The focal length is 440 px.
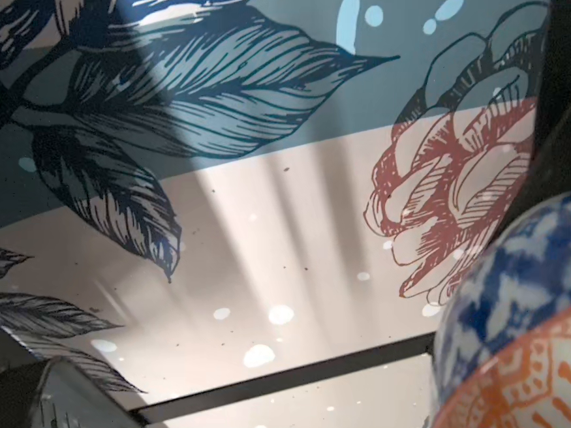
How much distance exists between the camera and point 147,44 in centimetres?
25.9

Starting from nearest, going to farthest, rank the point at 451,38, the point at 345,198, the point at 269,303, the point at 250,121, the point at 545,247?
the point at 545,247 < the point at 451,38 < the point at 250,121 < the point at 345,198 < the point at 269,303

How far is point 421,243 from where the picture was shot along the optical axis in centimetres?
34.7

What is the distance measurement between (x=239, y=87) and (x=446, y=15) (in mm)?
123

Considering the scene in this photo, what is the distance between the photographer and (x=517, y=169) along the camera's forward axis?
302 mm

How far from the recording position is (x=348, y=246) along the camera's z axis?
348mm

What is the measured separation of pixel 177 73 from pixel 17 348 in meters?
0.20

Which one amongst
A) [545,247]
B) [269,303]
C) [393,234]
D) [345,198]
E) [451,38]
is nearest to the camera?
[545,247]

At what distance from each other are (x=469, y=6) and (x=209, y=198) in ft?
0.64

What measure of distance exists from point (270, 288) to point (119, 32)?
20.0cm

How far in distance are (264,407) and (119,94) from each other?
345 millimetres

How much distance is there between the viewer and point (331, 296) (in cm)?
38.1

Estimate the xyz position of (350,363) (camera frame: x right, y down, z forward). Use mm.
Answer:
(69, 147, 441)

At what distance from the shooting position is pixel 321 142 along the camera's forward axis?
11.56 inches

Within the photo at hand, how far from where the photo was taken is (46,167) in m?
0.30

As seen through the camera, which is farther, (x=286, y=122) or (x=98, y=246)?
(x=98, y=246)

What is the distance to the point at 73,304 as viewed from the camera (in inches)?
14.65

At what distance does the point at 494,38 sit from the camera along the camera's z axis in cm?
25.1

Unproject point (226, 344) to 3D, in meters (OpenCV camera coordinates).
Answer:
(-0.052, 0.116, 0.413)

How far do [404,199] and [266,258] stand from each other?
0.12m

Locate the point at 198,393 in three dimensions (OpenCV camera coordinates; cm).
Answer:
(-8.7, 17.6, 45.6)

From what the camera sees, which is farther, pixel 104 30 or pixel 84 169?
pixel 84 169

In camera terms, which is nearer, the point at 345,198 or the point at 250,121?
the point at 250,121
